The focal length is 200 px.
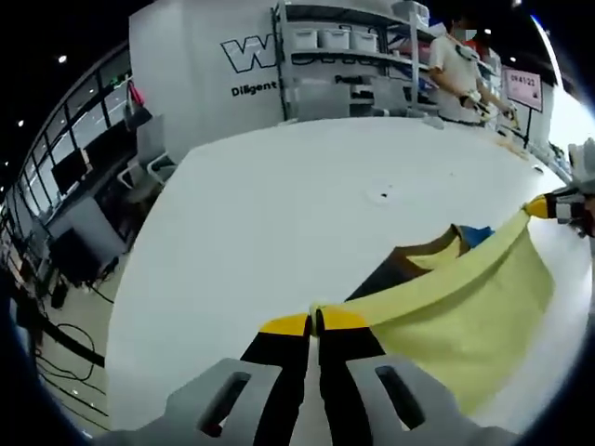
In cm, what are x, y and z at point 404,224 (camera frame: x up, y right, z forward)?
(-0.2, 15.1, 26.3)

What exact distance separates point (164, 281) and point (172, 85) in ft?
7.712

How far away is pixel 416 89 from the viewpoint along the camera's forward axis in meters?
1.656

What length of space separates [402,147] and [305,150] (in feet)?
0.935

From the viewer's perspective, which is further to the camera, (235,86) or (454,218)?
(235,86)

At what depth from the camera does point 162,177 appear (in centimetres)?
132.4

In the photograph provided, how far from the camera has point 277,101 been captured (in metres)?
2.053

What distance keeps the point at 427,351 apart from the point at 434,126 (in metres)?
1.001

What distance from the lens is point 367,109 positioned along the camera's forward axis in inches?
69.73

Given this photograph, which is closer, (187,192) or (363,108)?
(187,192)

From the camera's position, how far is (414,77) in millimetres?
1550

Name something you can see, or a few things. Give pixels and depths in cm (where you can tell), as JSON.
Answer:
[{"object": "person", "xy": [460, 70]}, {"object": "white table", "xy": [307, 204], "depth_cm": 31.7}, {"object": "pale yellow garment", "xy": [465, 311]}]

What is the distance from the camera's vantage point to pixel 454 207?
10.97 inches

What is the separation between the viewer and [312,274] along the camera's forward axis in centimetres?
21.9

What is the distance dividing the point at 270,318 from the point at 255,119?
2.409m

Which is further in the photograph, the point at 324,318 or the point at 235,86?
the point at 235,86

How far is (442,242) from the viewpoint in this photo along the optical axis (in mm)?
221

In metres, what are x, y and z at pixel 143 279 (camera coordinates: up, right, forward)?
(-0.088, -0.247, 0.224)
